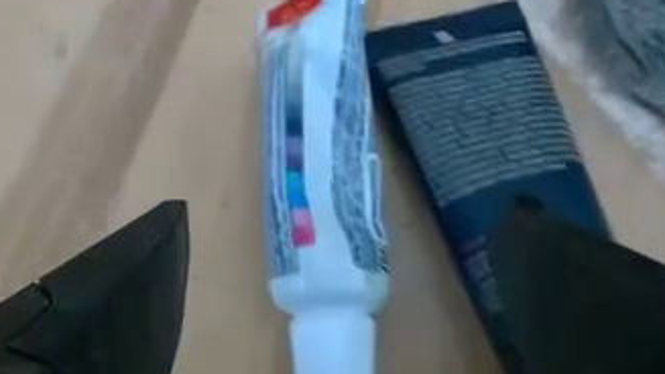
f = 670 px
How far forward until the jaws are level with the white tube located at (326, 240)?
2 centimetres

